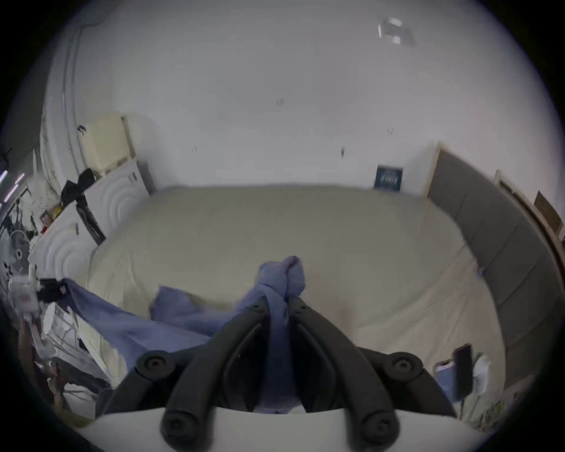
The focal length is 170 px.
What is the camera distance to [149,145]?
3.329ft

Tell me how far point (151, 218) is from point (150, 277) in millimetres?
500

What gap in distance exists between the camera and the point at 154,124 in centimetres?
89.6

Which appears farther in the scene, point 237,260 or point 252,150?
point 252,150

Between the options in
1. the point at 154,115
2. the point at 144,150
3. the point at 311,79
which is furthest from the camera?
the point at 144,150

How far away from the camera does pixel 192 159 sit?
1.05 metres

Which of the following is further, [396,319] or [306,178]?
[306,178]

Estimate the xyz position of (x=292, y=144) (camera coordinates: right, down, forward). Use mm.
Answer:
(59, -467, 887)

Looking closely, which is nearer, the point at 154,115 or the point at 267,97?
the point at 267,97

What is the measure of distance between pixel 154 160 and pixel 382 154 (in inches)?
67.41

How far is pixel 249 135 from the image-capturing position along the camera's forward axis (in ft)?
2.93

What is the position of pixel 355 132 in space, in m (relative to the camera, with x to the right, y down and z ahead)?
(0.398, -0.513, 0.769)

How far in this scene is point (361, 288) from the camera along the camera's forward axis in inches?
16.11

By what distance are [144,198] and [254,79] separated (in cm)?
127.6

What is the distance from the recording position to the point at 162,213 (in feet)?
2.73

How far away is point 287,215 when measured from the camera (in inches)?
28.07

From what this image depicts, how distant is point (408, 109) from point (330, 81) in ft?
1.50

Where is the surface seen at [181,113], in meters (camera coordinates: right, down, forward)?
(-0.697, -0.774, 0.839)

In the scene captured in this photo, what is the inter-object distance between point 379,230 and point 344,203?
0.758ft

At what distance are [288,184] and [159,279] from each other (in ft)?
2.73

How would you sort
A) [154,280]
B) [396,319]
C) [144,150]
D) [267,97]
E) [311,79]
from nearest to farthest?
[396,319], [154,280], [311,79], [267,97], [144,150]

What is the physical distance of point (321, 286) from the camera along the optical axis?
0.43 meters

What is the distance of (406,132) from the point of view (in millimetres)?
676
